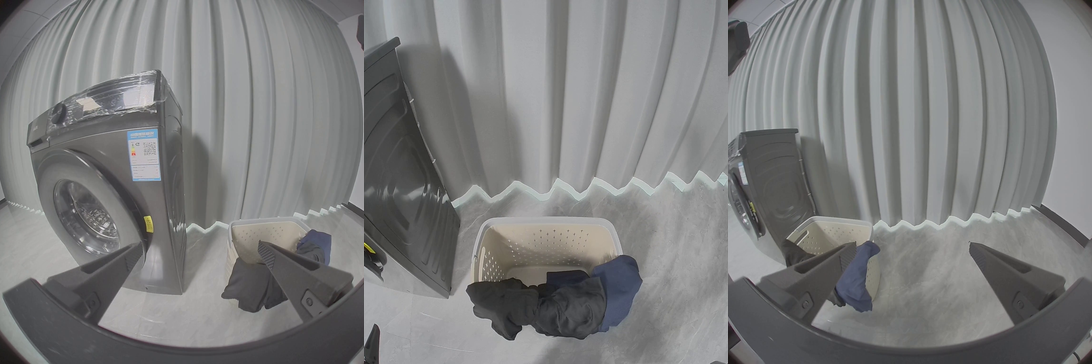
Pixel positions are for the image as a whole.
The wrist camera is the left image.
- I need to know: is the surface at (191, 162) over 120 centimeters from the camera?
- no
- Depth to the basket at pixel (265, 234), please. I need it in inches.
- roughly 19.5 inches
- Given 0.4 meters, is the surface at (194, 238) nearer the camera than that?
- no
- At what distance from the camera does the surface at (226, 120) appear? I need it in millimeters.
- roughly 738 millimeters
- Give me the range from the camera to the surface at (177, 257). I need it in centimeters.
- roughly 40.5 centimeters
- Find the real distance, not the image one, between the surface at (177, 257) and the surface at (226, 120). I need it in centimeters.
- roughly 82.1 centimeters
